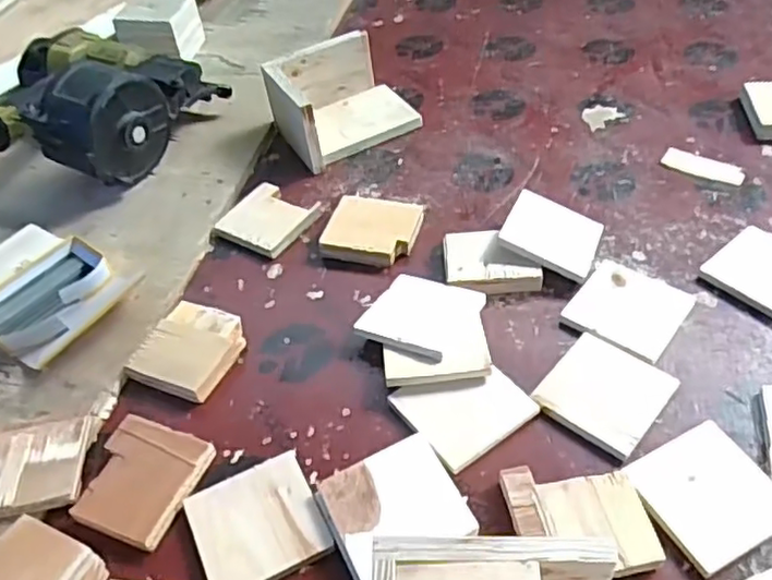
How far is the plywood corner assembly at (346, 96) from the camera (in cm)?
86.8
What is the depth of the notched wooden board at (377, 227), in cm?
74.3
